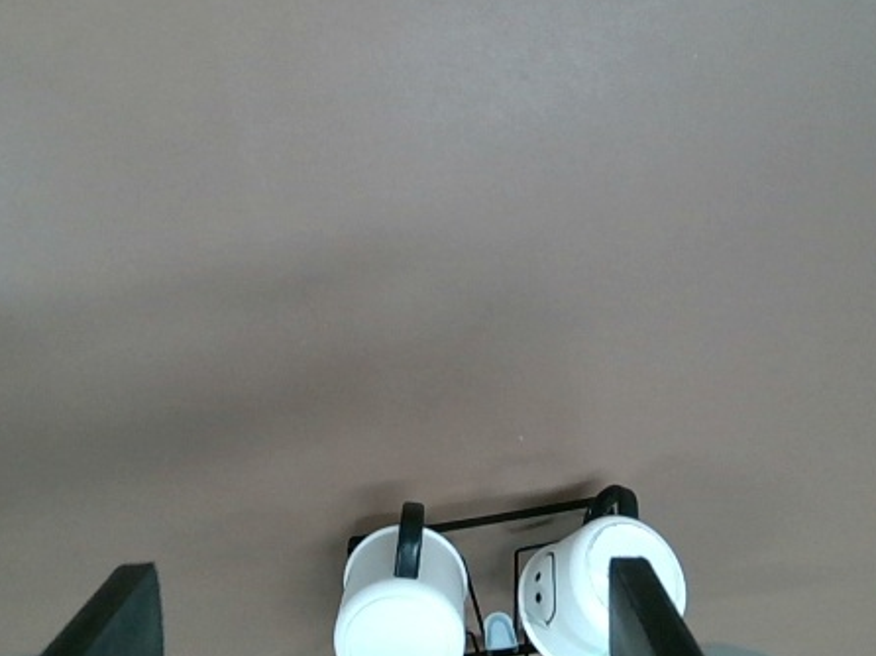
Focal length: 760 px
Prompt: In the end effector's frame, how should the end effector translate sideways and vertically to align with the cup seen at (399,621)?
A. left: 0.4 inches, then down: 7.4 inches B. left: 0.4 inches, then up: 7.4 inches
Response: A.

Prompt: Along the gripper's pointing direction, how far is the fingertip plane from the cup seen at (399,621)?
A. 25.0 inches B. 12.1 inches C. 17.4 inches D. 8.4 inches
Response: B.

